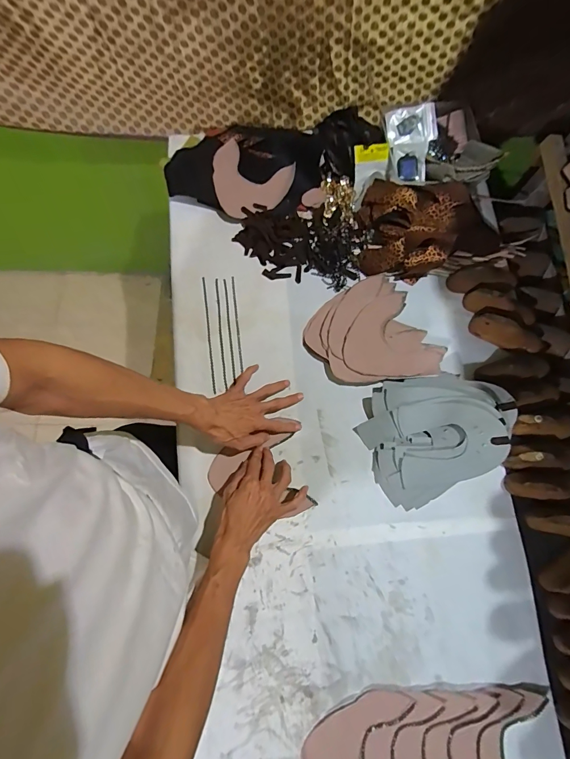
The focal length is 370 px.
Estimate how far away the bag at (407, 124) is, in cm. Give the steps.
Opposite edges: (384, 123), (437, 123)
Physical span ≈ 10.8 cm
Span in the image = 437 − 384 = 53 px
Distance = focal length × physical span / span in the image = 370 × 10.8 / 53 = 75.4 cm
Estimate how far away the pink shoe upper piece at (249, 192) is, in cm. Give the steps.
Opposite edges: (212, 177), (294, 177)
Physical span ≈ 16.6 cm
Span in the image = 294 − 212 = 82 px
Distance = focal length × physical span / span in the image = 370 × 16.6 / 82 = 74.9 cm
